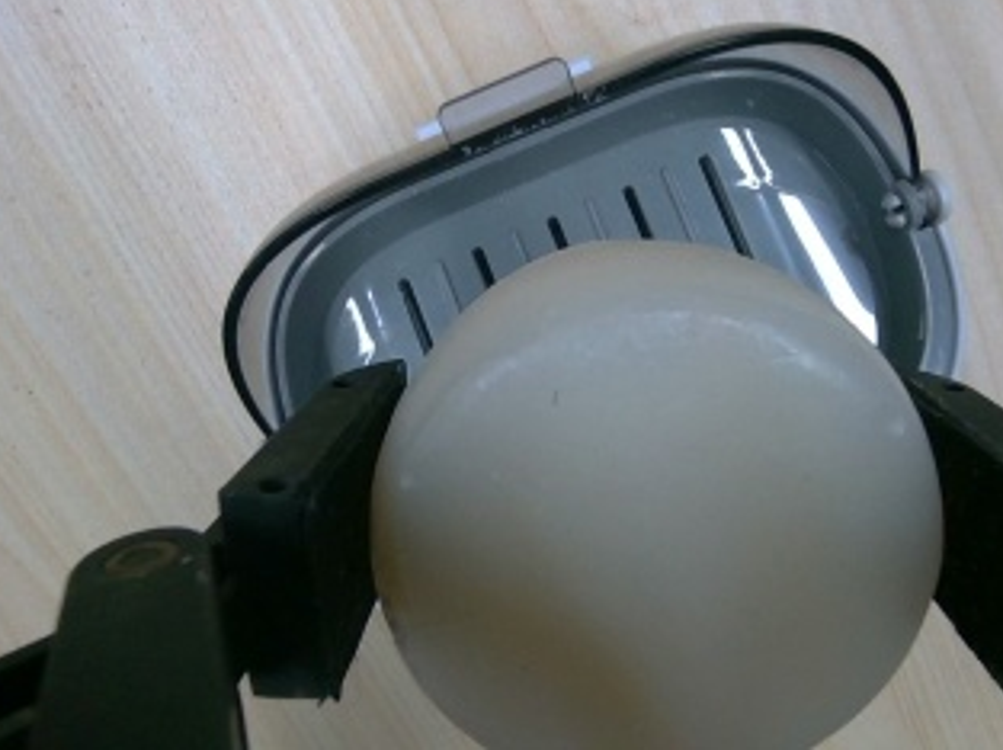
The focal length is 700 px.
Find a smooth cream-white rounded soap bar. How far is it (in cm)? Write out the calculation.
Pixel: (658, 517)
Opposite edges: (376, 496), (937, 496)
Apparent span = 937 - 376 = 561 px
Physical span ~ 6.2 cm
Depth = focal length * physical span / apparent span = 700 * 6.2 / 561 = 7.7 cm
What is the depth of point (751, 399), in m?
0.071
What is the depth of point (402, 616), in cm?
7.9
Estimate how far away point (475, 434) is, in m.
0.071
